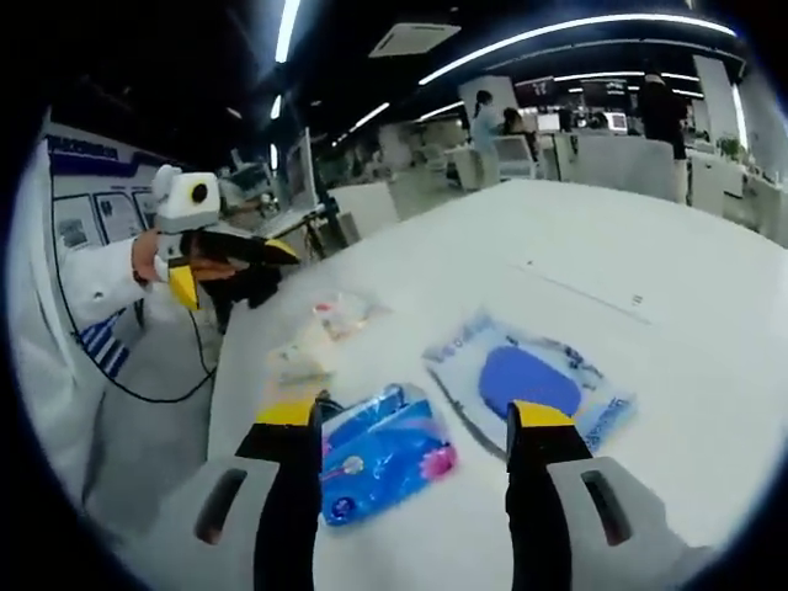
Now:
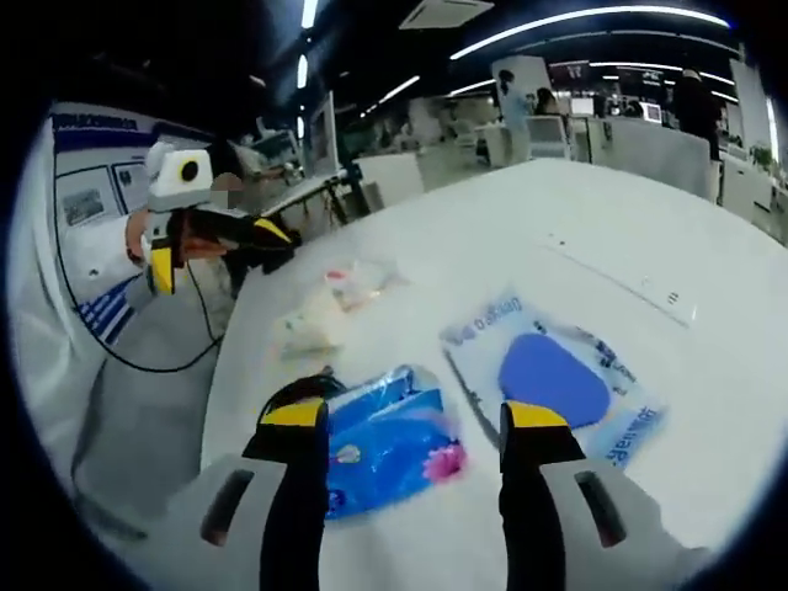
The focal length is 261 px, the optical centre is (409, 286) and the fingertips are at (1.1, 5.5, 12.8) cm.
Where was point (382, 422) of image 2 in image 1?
[379, 433]
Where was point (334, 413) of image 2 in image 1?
[334, 430]
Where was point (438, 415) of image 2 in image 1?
[429, 422]
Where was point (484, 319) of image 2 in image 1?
[461, 338]
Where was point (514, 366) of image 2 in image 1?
[491, 376]
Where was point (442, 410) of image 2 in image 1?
[432, 418]
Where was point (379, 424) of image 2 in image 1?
[377, 434]
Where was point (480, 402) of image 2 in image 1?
[464, 408]
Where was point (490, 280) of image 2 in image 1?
[465, 301]
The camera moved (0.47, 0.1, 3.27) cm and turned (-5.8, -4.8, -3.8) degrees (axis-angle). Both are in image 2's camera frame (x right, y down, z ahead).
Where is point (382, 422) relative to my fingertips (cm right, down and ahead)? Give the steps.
Match in image 1: (379, 433)
Lens distortion: too large to triangulate
Depth ≈ 17.4 cm
Right of the camera ≈ -2.0 cm
Down from the camera ≈ 10.1 cm
From the fingertips = (right, down, depth) - fingertips = (-2.0, 10.1, 17.4) - (1.1, 5.5, 12.8) = (-3.1, 4.6, 4.6) cm
Between the fingers? no
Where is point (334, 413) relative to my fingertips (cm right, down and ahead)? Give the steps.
Match in image 1: (334, 430)
Lens distortion: too large to triangulate
Depth ≈ 19.9 cm
Right of the camera ≈ -6.4 cm
Down from the camera ≈ 10.9 cm
From the fingertips = (right, down, depth) - fingertips = (-6.4, 10.9, 19.9) - (1.1, 5.5, 12.8) = (-7.5, 5.4, 7.1) cm
Between the fingers? no
